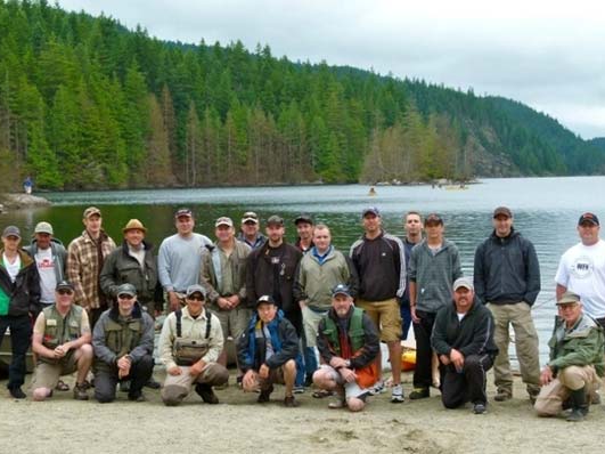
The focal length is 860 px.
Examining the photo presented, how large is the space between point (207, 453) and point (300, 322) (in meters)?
3.20

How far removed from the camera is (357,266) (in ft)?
32.5

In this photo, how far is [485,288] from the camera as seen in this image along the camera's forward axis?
9.57 meters

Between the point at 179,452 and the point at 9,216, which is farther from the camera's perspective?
the point at 9,216

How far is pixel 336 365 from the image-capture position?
9285mm

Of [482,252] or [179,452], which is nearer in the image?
[179,452]

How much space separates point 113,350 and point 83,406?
2.28 ft

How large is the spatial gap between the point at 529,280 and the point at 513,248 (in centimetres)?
39

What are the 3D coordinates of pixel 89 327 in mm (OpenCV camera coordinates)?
(-2427, 1149, 9765)

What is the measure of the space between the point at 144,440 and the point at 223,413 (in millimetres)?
1389

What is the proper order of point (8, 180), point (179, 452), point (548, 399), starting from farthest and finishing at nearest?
point (8, 180) → point (548, 399) → point (179, 452)

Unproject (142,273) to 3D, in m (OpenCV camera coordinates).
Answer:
(-1.91, 0.55, 10.27)

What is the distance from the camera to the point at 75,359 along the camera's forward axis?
31.8 feet

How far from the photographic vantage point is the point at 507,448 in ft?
24.8

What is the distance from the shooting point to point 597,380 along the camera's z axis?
8.84 meters

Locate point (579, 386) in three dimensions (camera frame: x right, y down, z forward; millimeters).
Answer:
(2772, 1591, 8630)

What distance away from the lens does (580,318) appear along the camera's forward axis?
8779 mm

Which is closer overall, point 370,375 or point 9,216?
point 370,375

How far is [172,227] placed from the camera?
45.6 meters

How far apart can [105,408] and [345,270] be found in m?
3.04

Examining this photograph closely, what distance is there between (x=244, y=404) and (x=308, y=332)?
1.10 meters

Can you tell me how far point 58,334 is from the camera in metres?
9.70

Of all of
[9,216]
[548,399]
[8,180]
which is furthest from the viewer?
[8,180]
